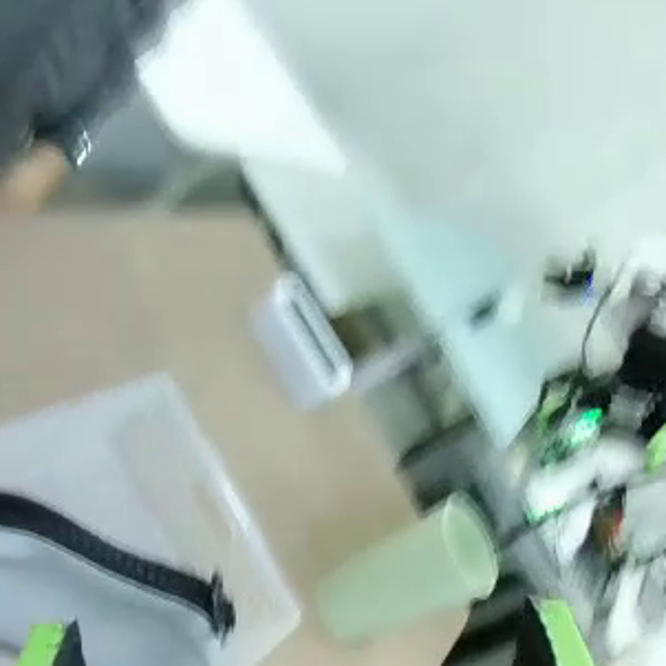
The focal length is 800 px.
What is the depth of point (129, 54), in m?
0.630
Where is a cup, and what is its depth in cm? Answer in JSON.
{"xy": [433, 565], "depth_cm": 64.8}
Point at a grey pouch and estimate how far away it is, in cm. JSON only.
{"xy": [3, 565], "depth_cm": 43.6}
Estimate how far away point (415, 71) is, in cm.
339.3
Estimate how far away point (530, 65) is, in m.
3.123
